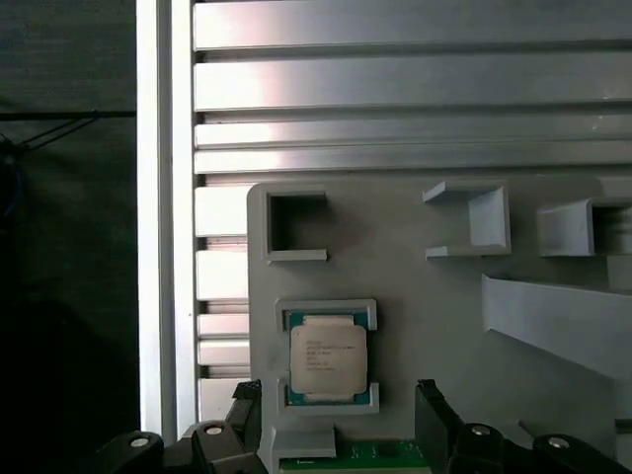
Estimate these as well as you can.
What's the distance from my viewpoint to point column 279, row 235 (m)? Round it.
0.23 m

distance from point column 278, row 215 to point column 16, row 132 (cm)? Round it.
114 cm

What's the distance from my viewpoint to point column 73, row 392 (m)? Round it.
1.08 m

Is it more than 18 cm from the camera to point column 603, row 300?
No

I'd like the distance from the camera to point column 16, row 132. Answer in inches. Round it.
40 in

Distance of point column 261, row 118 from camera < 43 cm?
Yes

